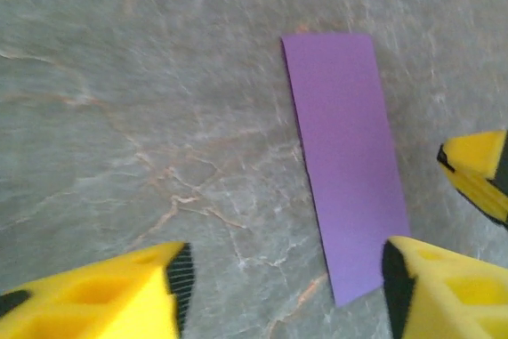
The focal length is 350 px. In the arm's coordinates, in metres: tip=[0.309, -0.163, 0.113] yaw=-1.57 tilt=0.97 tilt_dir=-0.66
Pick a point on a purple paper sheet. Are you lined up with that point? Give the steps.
Purple paper sheet: pixel (332, 67)
Where the gripper would land if lowered vertically: (148, 239)
Gap right in the picture ~ 0.133 m
Gap up in the picture ~ 0.125 m
Picture right, in the arm's axes = (cos(yaw), sin(yaw)) = (cos(-1.57), sin(-1.57)) = (0.001, -1.000)
Picture up, in the arm's axes = (-sin(yaw), cos(yaw)) = (1.000, 0.001)
Move = gap right * picture right + gap up * picture up = 0.133 * (0.001, -1.000) + 0.125 * (1.000, 0.001) = (0.125, -0.133) m
New position = tip + move = (0.309, -0.163) + (0.125, -0.133) = (0.434, -0.296) m
Distance to move = sqrt(0.125**2 + (-0.133)**2) = 0.183 m
Lined up (within 0.02 m)? 0.183 >= 0.02, so no
